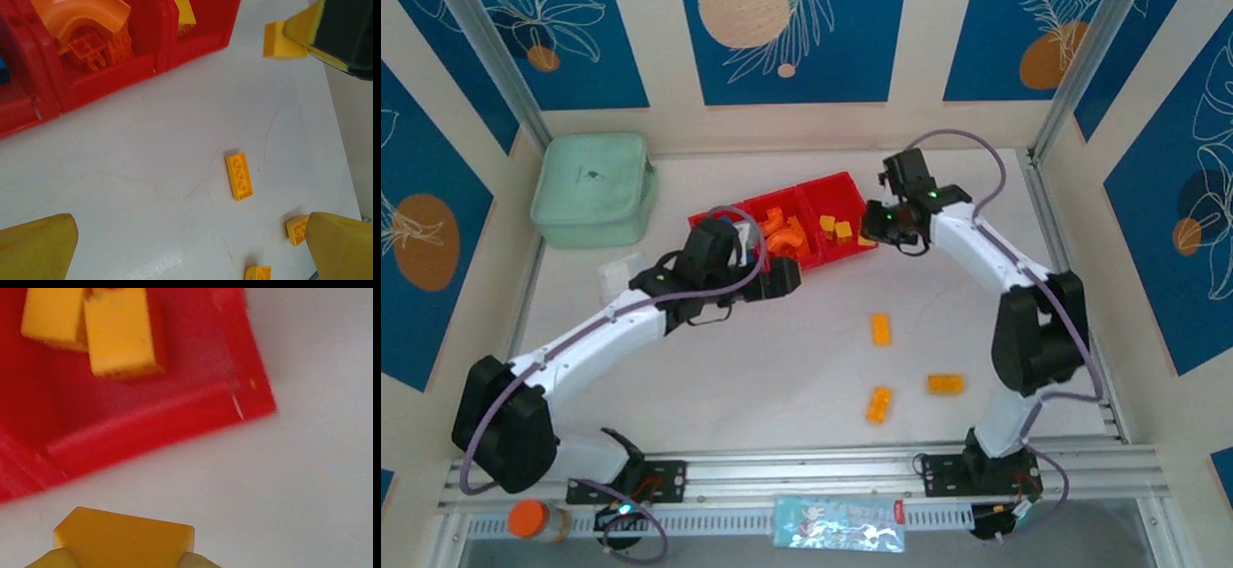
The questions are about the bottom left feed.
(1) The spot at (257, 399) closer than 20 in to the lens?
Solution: Yes.
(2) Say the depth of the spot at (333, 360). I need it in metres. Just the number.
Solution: 0.215
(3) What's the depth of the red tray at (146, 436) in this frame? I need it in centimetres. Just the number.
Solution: 19.6
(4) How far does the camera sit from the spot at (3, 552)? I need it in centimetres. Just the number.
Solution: 24.9
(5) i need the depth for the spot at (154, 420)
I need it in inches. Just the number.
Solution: 7.5
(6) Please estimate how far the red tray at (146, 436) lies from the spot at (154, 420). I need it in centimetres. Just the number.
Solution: 1.0
